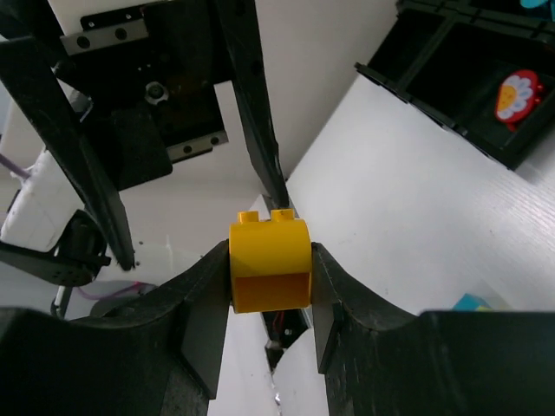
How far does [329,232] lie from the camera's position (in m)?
0.625

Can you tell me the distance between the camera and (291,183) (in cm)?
78.7

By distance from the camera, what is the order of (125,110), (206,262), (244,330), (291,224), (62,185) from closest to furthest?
(206,262) → (291,224) → (125,110) → (62,185) → (244,330)

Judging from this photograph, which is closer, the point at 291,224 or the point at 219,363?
the point at 219,363

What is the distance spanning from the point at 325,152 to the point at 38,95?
0.592 metres

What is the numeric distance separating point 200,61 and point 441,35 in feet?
1.235

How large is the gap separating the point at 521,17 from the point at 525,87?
72mm

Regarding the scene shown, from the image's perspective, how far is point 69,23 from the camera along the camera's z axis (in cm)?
16.9

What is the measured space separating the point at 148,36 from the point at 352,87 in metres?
0.588

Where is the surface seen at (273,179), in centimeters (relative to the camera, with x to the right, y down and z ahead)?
(-0.6, -1.4, 18.6)

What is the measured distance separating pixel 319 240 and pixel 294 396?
26.9cm

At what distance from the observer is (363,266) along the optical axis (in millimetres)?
535

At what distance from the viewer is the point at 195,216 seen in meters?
0.878

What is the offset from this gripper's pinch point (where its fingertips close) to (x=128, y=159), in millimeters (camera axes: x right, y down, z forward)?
(-93, -48, 65)

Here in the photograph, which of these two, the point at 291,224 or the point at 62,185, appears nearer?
the point at 291,224

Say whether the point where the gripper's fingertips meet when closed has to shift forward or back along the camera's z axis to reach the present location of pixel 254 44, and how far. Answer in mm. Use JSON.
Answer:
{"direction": "forward", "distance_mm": 39}

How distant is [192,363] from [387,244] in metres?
0.463

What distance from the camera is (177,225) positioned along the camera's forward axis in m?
0.879

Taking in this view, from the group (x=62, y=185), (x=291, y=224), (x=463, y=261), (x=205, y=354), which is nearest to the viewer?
(x=205, y=354)

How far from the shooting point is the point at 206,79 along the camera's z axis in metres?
0.209

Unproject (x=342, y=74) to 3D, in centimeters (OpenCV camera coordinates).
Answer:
(12.4, -28.4, 73.6)

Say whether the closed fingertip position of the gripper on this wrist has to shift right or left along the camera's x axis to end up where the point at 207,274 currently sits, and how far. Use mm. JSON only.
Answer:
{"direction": "left", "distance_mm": 18}

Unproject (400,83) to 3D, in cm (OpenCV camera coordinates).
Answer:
(16.1, -17.1, 47.5)

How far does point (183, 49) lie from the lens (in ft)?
0.638

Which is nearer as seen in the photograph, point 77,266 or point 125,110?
point 125,110

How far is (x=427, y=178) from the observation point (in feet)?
1.598

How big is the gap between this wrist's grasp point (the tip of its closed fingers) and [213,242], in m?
0.825
